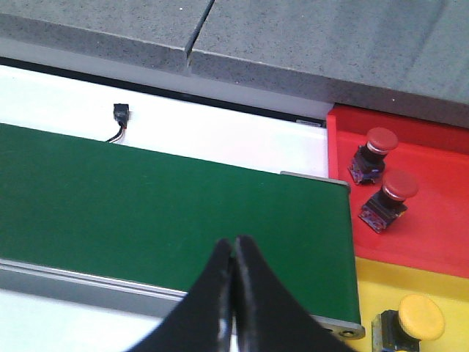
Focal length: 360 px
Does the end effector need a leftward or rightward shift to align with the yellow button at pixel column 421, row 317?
right
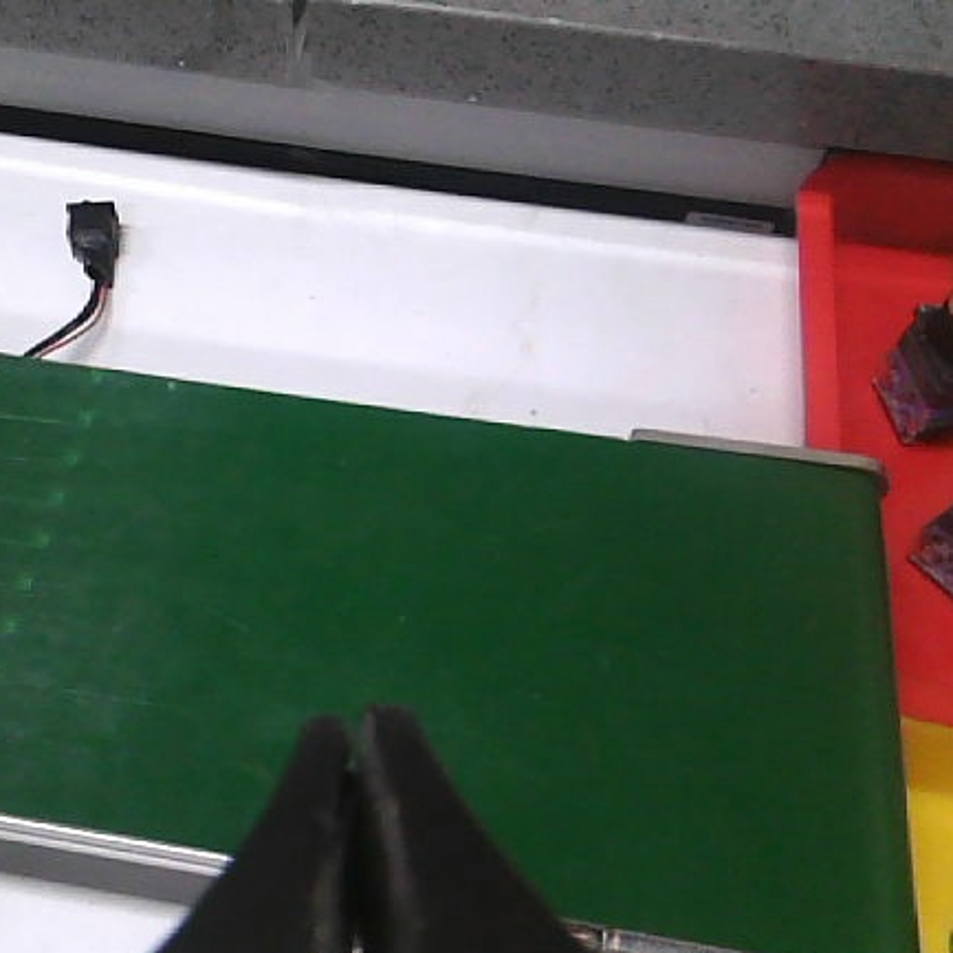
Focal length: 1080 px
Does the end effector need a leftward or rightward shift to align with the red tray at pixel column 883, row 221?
right
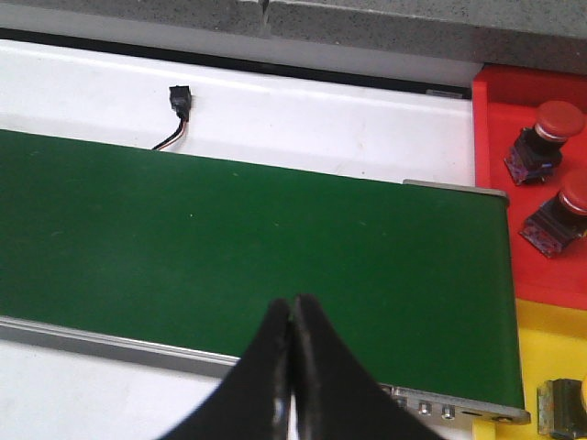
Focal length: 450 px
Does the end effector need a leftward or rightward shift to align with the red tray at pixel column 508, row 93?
right
